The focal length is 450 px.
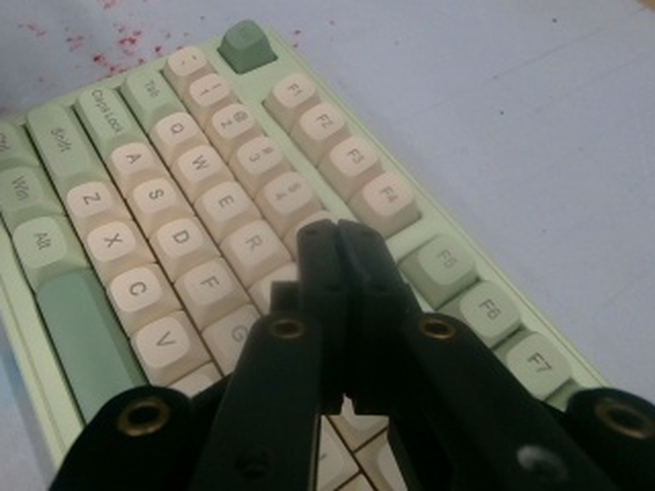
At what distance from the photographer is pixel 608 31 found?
0.290 metres

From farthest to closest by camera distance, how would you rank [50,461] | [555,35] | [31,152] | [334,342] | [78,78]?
[555,35]
[78,78]
[31,152]
[50,461]
[334,342]

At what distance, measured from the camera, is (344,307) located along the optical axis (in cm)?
7.8

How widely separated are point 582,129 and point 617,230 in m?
0.062

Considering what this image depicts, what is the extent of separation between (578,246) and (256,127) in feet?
0.476

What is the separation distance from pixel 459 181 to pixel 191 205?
12.2cm

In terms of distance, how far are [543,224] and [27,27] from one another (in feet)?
0.894

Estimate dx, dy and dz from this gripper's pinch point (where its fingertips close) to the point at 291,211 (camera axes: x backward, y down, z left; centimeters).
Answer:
(-3.1, -1.7, 1.3)

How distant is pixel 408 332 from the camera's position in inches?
2.83

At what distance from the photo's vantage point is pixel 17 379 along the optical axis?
0.136 m

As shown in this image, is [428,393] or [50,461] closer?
[428,393]

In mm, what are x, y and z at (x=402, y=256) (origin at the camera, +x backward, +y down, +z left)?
(-148, 4, -24)

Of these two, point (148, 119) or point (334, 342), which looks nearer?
point (334, 342)

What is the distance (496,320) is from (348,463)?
0.187 feet

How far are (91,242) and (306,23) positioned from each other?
0.185 m

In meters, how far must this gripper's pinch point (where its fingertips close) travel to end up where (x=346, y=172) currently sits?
0.050

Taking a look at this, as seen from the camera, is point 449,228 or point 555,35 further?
point 555,35

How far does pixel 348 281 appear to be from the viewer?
81mm

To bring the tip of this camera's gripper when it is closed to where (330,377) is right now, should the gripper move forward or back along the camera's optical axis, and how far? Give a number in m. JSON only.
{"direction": "back", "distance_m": 0.034}

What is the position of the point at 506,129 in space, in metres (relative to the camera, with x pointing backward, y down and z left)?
(-0.231, -0.058, -0.090)

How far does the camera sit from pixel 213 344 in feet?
0.406

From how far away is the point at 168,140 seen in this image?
157 mm

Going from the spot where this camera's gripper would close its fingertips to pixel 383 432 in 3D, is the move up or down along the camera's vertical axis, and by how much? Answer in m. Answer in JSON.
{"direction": "down", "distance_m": 0.042}

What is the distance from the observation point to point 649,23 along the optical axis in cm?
30.0

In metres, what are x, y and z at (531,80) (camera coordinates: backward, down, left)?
(-0.254, -0.092, -0.113)

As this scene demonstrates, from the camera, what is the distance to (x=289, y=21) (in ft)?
0.829

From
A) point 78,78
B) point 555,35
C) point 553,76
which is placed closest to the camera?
point 78,78
